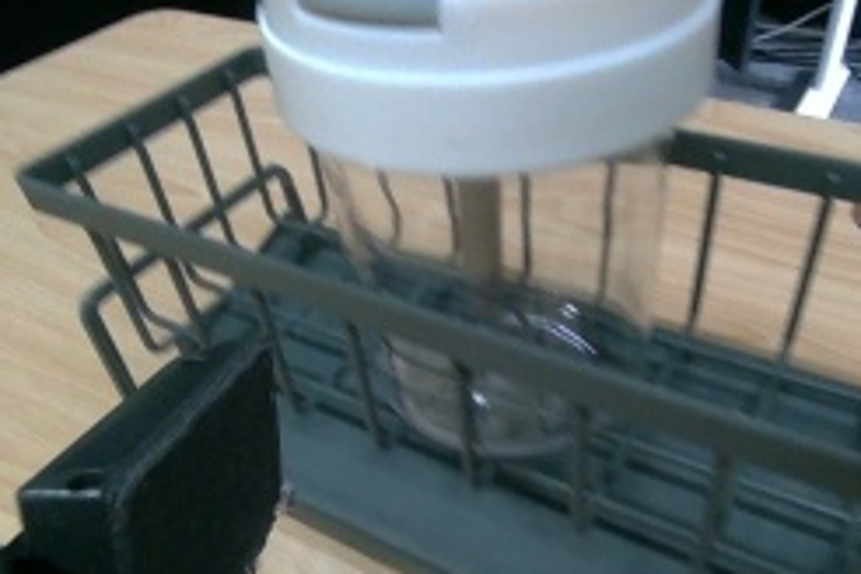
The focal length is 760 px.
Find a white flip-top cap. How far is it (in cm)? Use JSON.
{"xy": [491, 50], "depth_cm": 11.1}
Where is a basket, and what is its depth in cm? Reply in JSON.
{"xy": [677, 547], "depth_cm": 19.5}
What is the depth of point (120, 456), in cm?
6.7
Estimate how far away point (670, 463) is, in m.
0.207
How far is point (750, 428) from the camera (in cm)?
12.0
